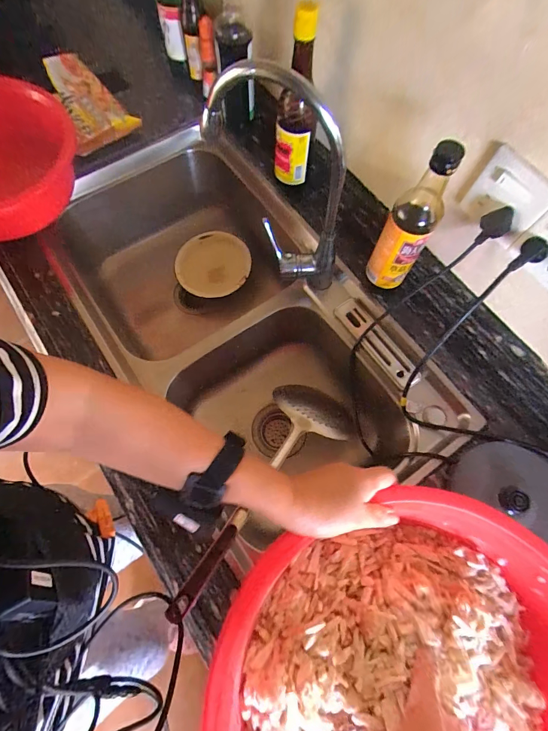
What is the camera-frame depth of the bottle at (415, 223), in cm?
47.6
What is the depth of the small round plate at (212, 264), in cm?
81.5
